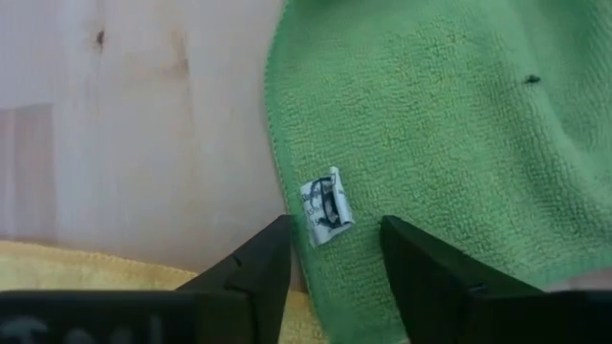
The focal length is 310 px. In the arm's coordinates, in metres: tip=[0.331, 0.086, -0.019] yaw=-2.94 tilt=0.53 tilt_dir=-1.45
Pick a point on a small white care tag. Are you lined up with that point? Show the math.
Small white care tag: pixel (325, 207)
Spot straight below the gripper: (334, 226)
Error right in the image ≈ -0.003 m
Error up in the image ≈ 0.006 m
Image right, in the arm's axes = (cos(yaw), sin(yaw)) = (cos(-2.94), sin(-2.94)) = (-0.980, -0.200)
Image up, in the arm's axes = (-sin(yaw), cos(yaw)) = (0.200, -0.980)
Move = error right × image right + error up × image up = -0.003 × (-0.980, -0.200) + 0.006 × (0.200, -0.980) = (0.004, -0.005) m
Goal = tip + move = (0.331, 0.086) + (0.004, -0.005) = (0.335, 0.081) m
Length of the move = √(0.004² + (-0.005)²) = 0.006 m
Lined up (within 0.02 m)? 0.006 < 0.02, so yes
